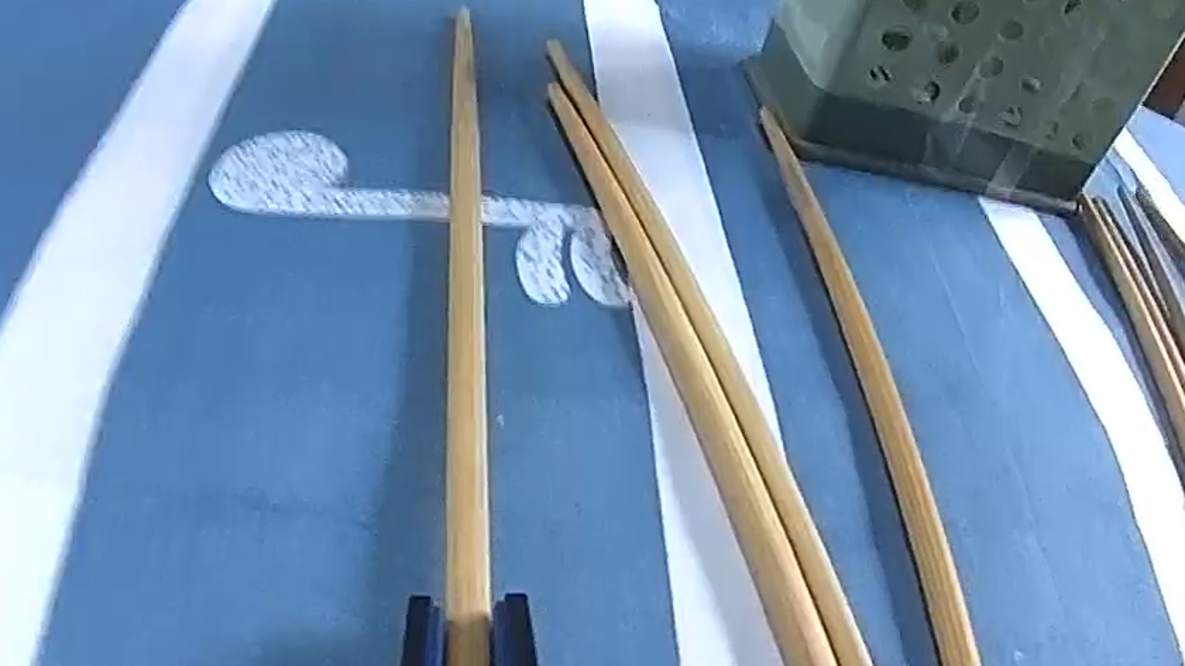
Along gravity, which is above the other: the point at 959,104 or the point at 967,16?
the point at 967,16
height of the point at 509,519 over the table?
0.000m
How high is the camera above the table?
0.128m
